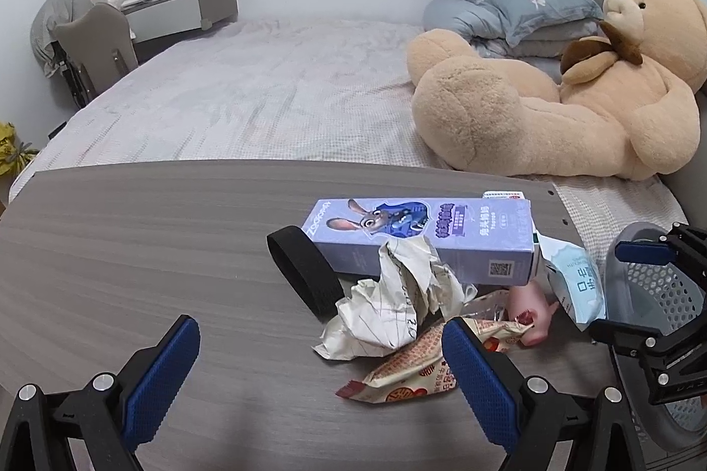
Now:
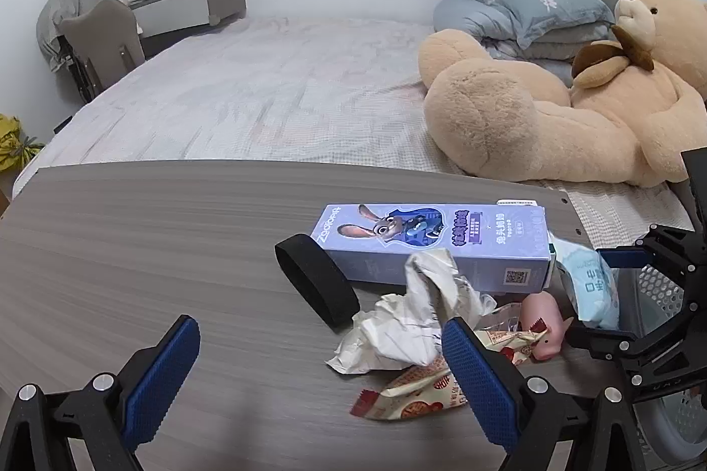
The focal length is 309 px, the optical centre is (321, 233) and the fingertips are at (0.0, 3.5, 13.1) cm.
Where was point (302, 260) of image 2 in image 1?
[292, 251]
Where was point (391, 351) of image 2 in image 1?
[363, 333]
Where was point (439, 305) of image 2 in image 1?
[417, 292]
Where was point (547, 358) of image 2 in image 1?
[534, 343]
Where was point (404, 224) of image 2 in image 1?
[390, 218]
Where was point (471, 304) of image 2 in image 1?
[453, 291]
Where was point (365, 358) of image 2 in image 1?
[349, 345]
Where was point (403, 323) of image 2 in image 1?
[377, 307]
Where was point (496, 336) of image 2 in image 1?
[483, 326]
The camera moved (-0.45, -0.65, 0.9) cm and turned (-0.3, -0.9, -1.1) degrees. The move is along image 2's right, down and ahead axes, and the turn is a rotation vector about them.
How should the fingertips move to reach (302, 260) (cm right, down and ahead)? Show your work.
In image 1: (292, 251)
Lens distortion: small
With the camera's turn undone = (292, 251) rotated by (0.3, 0.9, 1.1) degrees = (297, 249)
Disparity in y = 249 - 260 = -11 px
Pixels from centre = 249 - 233 = 16 px
Depth = (focal length * move down - pixels from centre * move ahead) / disparity = (309 * (-0.65) - 16 * 0.9) / (-11) = (-200.85 - 14.4) / (-11) = -215.25 / (-11) = 19.6 cm
Right of the camera = (x - centre x) * depth / focal length = (302 - 321) * 19.6 / 309 = -1.2 cm
Down from the camera = (y - centre y) * depth / focal length = (260 - 233) * 19.6 / 309 = 1.7 cm
Offset = (right, down, depth) - fingertips = (-1.2, 1.7, 19.6) - (0.0, 3.5, 13.1) = (-1.2, -1.8, 6.5) cm
If I closed now, would that point be between the fingertips? no
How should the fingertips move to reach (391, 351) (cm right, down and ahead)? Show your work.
In image 1: (363, 333)
Lens distortion: too large to triangulate
Depth by eye ~ 12.5 cm
Right of the camera ~ 3.0 cm
Down from the camera ~ 5.1 cm
Offset = (right, down, depth) - fingertips = (3.0, 5.1, 12.5) - (0.0, 3.5, 13.1) = (3.0, 1.6, -0.6) cm
If I closed now, would that point be between the fingertips? maybe
